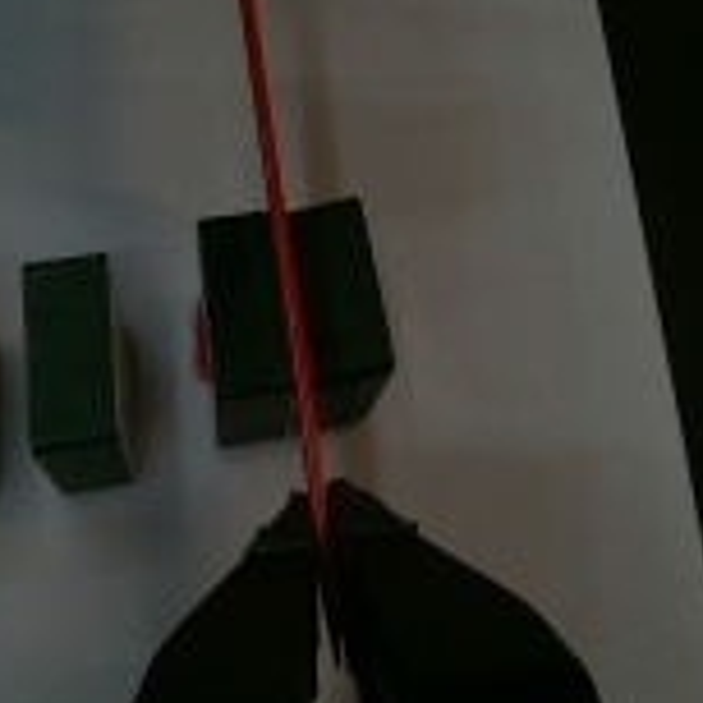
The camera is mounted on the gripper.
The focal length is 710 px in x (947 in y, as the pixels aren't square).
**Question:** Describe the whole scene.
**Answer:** In a dimly lit view, a black gripper at the bottom has a thin red stick running up from between its jaws. Below the stick are dark green blocks on a pale surface, with a bit of red showing beside the wider one. The area past the surface's right edge is nearly black.

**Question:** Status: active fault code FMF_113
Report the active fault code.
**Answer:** FMF_113

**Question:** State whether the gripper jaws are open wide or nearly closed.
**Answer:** Nearly closed

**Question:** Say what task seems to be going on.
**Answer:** Handling a red stick over blocks

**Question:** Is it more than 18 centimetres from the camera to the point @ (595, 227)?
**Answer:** yes

